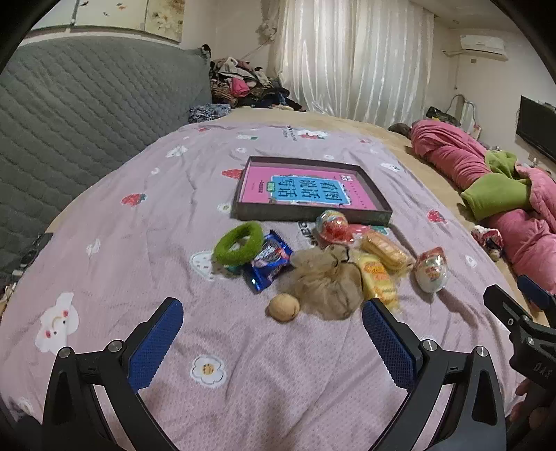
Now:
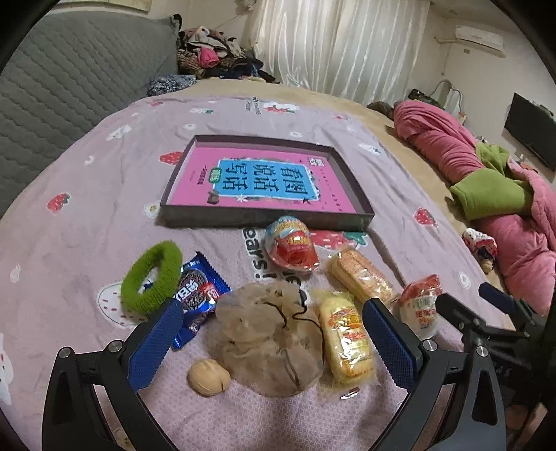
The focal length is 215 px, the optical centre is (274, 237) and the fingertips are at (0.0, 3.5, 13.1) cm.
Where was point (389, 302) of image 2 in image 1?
[405, 265]
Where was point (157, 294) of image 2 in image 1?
[250, 249]
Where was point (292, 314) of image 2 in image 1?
[341, 260]
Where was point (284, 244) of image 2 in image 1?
[330, 226]
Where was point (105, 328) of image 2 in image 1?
[196, 280]
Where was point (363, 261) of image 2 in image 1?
[385, 238]
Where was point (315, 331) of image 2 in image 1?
[356, 273]
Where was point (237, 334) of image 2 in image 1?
[306, 271]
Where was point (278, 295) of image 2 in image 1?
[331, 249]
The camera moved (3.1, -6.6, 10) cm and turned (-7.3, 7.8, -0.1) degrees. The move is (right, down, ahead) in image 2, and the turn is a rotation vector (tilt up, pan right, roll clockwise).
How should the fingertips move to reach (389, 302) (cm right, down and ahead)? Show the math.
Same point in image 1: (405, 265)
Lens distortion: large, but it has little effect on this depth
With the camera's turn undone = (405, 265) rotated by (7.3, -7.8, 0.1) degrees = (367, 237)
Disparity in y = 237 - 302 = -65 px
Pixels from centre = 237 - 237 = 0 px
Depth = (focal length * move down - pixels from centre * move ahead) / disparity = (215 * (-6.6) - 0 * 10) / (-65) = (-1419 - 0) / (-65) = -1419 / (-65) = 21.8 cm
Right of the camera: about 13.5 cm
Down from the camera: about 7.6 cm
Offset = (right, down, depth) - fingertips = (13.5, 7.6, 21.8) - (0.0, 3.5, 13.1) = (13.5, 4.1, 8.7) cm
If I closed now, would that point be between the fingertips? no
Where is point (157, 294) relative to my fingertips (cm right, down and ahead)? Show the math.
Same point in image 1: (250, 249)
Lens distortion: too large to triangulate
Estimated depth: about 15.5 cm
Right of the camera: about -9.6 cm
Down from the camera: about 4.7 cm
Offset = (right, down, depth) - fingertips = (-9.6, 4.7, 15.5) - (0.0, 3.5, 13.1) = (-9.6, 1.2, 2.4) cm
If I closed now, would that point be between the fingertips? no
